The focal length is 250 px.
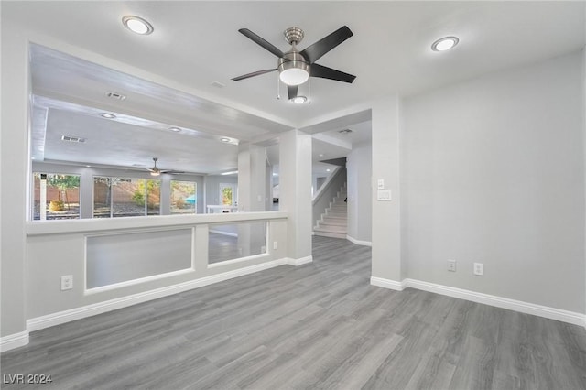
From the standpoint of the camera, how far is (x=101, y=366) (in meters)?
1.72

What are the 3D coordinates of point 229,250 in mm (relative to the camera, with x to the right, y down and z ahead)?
(-1237, 1077, 4816)

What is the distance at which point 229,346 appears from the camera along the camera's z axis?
1973mm

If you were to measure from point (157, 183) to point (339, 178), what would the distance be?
8.33 m

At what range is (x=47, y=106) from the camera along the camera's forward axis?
11.6 ft

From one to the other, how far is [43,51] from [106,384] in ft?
9.01

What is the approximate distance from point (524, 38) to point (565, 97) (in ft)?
2.65

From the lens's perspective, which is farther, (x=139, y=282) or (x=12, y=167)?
(x=139, y=282)

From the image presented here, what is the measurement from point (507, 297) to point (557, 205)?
1.06 m

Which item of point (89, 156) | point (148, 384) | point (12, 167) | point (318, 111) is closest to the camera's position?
point (148, 384)

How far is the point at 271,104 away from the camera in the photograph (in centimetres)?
362

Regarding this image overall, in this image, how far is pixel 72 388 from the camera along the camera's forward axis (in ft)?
4.97

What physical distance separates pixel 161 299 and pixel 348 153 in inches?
225

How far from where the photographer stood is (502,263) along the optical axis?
2.71 metres

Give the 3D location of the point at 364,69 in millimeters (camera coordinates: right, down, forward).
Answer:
(771, -1351, 2658)

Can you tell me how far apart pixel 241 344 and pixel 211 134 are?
3.95m

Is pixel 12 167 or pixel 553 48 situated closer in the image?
pixel 12 167

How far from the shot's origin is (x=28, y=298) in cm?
218

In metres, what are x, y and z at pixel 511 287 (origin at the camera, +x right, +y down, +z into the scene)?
(2.34, 0.99, 2.66)

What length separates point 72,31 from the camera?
2.05 m

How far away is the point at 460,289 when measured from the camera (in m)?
2.98

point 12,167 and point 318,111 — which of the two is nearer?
point 12,167

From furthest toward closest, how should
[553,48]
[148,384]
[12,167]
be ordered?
[553,48] > [12,167] > [148,384]
